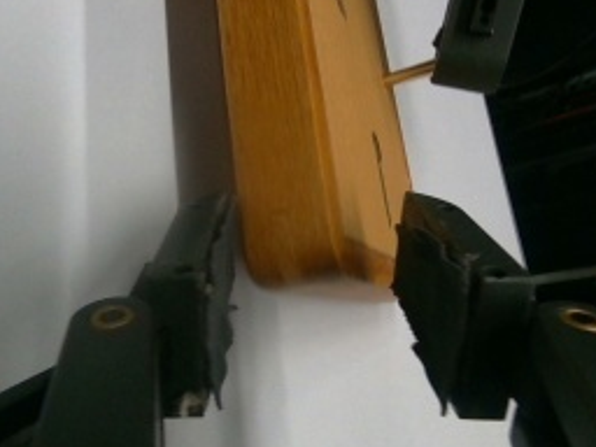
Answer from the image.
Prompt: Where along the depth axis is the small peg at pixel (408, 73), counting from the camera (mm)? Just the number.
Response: 210

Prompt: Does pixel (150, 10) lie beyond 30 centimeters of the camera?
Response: no

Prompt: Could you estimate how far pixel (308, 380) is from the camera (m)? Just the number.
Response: 0.156

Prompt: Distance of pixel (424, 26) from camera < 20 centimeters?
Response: no

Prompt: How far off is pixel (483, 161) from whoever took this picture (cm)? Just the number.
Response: 42.8

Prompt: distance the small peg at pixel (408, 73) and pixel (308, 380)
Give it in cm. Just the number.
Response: 13.0

